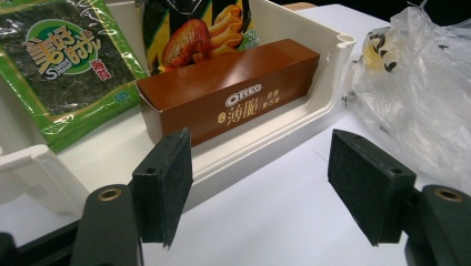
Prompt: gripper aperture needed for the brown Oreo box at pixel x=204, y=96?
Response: About 6.7 centimetres

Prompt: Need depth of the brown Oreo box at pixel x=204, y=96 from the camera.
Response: About 19.1 centimetres

